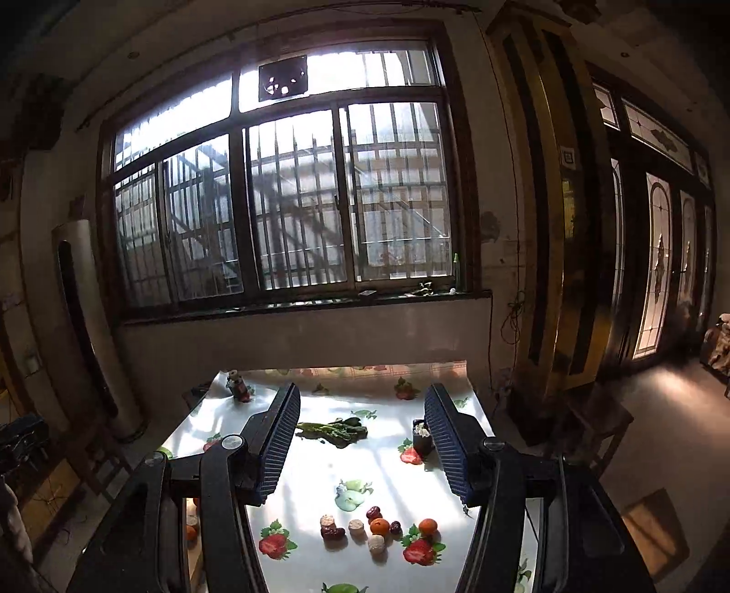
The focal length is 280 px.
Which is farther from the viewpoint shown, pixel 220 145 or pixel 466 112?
pixel 220 145

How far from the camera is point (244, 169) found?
138.9cm

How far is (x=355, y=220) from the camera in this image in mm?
1461

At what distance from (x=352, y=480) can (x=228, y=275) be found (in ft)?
4.873

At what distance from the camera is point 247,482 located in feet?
0.200

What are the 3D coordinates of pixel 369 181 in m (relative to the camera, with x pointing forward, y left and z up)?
(1.390, -0.047, 0.718)

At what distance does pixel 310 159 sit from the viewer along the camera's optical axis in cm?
137.7

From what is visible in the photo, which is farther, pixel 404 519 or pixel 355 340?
pixel 355 340

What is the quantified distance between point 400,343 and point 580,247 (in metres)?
1.079

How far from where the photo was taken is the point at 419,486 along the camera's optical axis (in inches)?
19.24

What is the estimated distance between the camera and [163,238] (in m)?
1.492

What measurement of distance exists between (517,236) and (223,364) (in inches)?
74.97

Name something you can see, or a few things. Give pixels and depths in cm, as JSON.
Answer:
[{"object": "table", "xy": [310, 475], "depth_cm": 54.5}]

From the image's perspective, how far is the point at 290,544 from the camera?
37.0 centimetres

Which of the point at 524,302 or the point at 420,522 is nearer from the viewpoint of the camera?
the point at 420,522

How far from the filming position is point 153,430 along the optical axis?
1.648 meters

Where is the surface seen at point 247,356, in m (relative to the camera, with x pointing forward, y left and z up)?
(1.580, 0.678, -0.252)

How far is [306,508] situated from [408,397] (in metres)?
0.453
